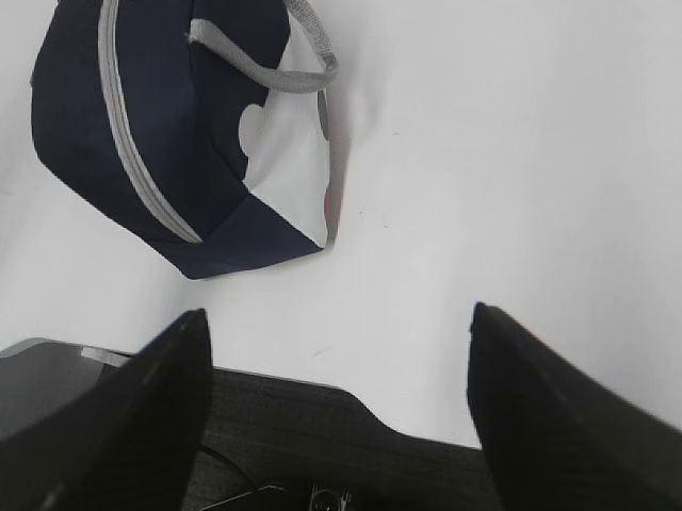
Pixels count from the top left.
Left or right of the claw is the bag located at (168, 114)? left
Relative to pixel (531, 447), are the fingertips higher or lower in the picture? Higher.
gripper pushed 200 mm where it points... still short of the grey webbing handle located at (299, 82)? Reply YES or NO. YES.
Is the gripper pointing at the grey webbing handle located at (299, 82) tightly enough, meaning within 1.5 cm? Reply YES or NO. NO.
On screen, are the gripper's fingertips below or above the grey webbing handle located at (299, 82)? Below.
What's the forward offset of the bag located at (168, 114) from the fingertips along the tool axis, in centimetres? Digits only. 22.7
